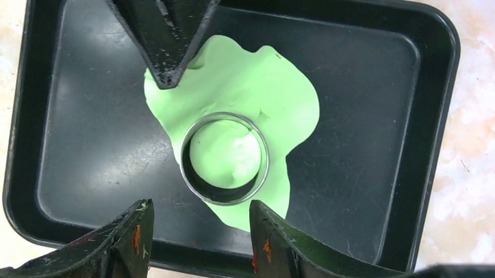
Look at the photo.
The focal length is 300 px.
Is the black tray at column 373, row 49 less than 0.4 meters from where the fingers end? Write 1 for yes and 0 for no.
1

